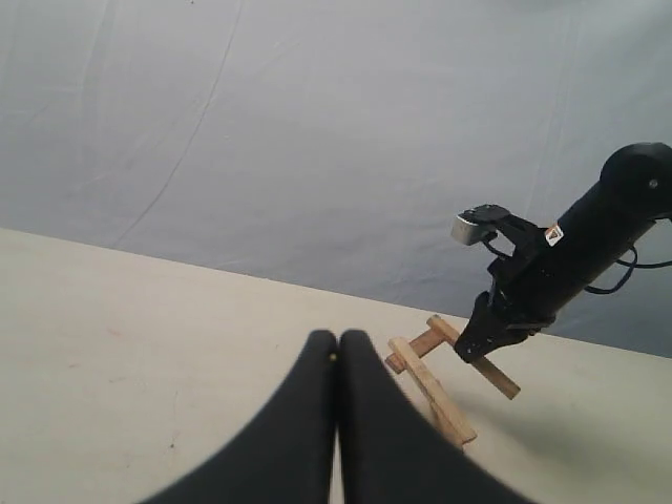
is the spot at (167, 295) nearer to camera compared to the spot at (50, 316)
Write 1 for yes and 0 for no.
0
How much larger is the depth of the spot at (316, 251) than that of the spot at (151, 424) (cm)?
45 centimetres
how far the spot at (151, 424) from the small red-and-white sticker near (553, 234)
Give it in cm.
36 centimetres
